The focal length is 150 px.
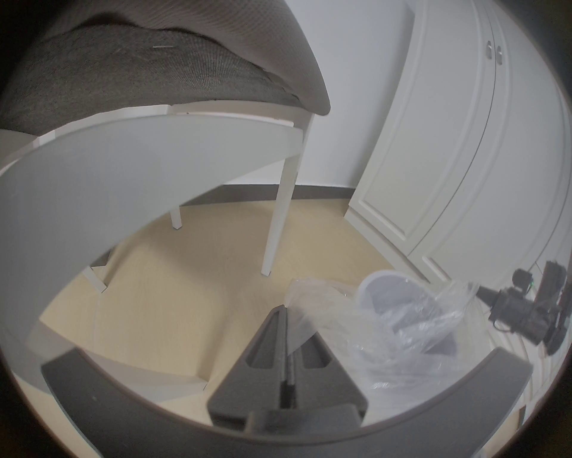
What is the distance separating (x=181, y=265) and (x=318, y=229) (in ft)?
1.840

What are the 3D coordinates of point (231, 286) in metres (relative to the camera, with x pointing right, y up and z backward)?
(-0.148, -0.153, -0.393)

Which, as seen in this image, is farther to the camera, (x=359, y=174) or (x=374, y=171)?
(x=359, y=174)

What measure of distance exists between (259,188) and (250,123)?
651 millimetres

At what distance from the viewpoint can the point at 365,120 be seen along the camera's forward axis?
2.278ft

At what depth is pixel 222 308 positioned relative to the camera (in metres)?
0.340

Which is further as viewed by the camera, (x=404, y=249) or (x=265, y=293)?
(x=404, y=249)

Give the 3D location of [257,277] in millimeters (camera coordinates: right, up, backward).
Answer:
(-82, -138, -436)

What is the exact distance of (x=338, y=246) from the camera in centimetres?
64.0

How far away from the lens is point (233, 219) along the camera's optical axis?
61.0 cm

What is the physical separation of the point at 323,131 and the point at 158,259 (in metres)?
0.852

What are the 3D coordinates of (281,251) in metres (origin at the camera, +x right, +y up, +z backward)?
(-0.015, -0.077, -0.539)

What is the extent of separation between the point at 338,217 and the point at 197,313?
2.558ft

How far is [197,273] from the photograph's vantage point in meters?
0.392

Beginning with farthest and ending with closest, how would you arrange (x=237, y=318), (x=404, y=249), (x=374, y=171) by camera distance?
(x=374, y=171)
(x=404, y=249)
(x=237, y=318)

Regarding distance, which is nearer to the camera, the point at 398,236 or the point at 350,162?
the point at 398,236

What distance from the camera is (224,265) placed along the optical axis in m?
0.436

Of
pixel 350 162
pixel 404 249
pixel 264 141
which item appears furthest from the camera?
pixel 350 162

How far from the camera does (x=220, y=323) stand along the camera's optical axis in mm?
309

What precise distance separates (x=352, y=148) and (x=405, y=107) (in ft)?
1.269

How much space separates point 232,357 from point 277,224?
30.6 cm

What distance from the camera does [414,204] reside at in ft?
1.614

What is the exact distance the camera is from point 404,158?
0.496m
